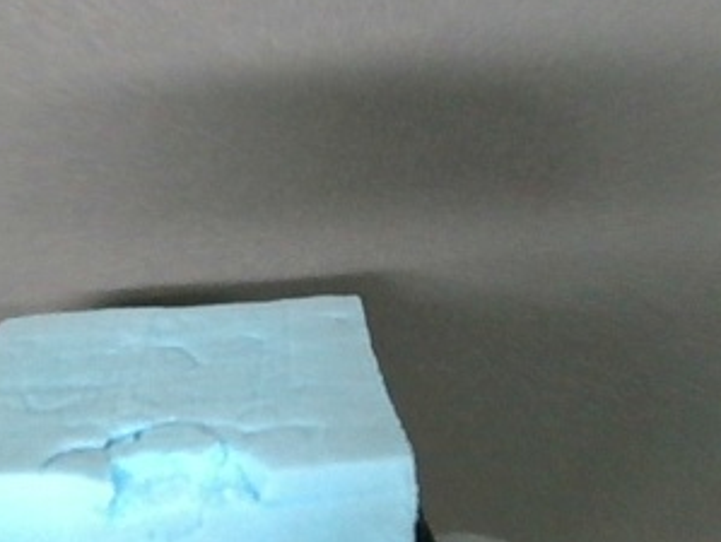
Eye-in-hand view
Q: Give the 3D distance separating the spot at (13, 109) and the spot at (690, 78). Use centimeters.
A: ~12.7 centimeters.
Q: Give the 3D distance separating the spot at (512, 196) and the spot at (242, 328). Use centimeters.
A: ~6.4 centimeters.
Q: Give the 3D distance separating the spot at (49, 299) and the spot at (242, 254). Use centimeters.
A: ~3.9 centimeters.
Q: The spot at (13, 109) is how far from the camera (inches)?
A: ~6.6 inches.
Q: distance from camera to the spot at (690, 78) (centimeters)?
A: ~17.9 centimeters.
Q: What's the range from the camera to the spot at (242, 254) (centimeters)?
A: ~18.0 centimeters.
